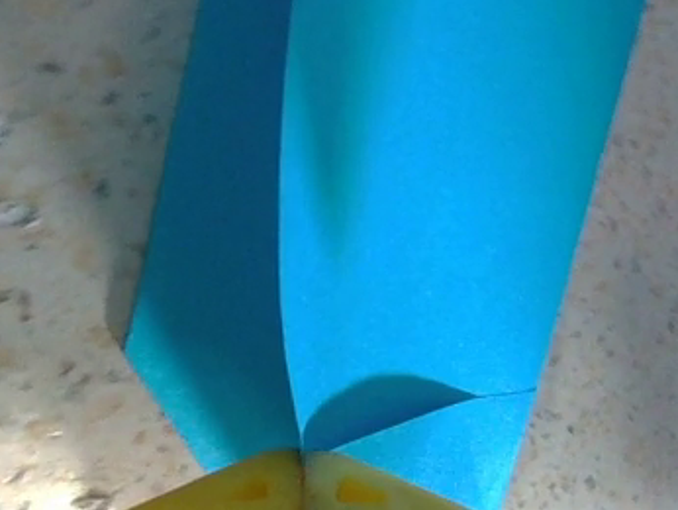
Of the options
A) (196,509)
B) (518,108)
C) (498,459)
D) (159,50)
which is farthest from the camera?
(498,459)

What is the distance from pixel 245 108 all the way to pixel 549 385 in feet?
0.355

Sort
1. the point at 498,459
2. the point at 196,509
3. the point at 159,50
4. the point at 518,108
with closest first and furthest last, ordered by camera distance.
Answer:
the point at 196,509
the point at 159,50
the point at 518,108
the point at 498,459

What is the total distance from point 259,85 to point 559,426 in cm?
12.1

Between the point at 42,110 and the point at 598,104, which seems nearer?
the point at 42,110

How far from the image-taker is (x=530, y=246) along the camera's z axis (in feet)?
0.501

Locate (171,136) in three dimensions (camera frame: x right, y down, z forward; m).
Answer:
(-0.023, -0.016, 0.103)

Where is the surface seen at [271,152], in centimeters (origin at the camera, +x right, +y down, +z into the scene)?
(-0.9, -1.3, 9.7)

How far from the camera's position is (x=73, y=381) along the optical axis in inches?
4.14

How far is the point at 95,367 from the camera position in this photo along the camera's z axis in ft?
0.350

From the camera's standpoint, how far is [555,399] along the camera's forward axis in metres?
0.178

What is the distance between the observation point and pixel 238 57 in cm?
9.8

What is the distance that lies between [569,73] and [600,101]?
1.4 centimetres

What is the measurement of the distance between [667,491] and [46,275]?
0.193m

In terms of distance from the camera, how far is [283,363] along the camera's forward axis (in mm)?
99

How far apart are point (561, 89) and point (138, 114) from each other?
8.4cm

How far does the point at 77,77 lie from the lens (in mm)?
94

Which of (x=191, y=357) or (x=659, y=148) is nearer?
(x=191, y=357)

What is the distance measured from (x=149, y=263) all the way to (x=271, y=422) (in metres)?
0.027

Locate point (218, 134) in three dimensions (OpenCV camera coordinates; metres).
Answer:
(-0.016, -0.016, 0.100)

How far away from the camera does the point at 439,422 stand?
0.144 m

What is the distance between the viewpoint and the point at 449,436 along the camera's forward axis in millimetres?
148
